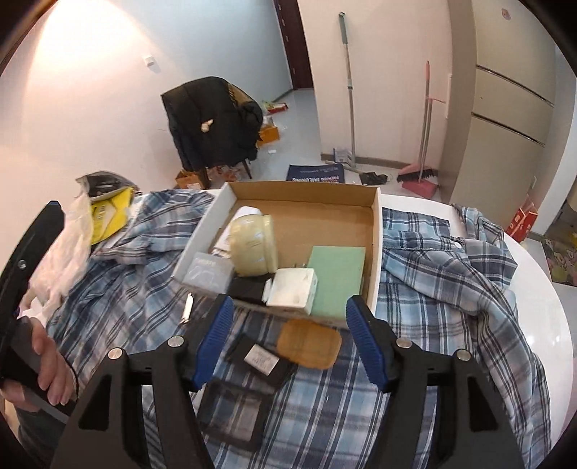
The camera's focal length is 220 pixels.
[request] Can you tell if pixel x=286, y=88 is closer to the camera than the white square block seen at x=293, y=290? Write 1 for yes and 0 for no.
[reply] 0
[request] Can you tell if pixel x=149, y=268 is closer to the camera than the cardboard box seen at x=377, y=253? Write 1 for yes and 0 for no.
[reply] 0
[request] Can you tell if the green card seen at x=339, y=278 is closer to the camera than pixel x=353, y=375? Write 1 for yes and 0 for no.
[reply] 0
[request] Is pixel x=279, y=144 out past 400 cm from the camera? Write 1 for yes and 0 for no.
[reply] 0
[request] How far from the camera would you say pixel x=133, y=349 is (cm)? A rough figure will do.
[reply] about 23 cm
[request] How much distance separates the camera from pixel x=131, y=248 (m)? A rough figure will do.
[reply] about 0.31 m
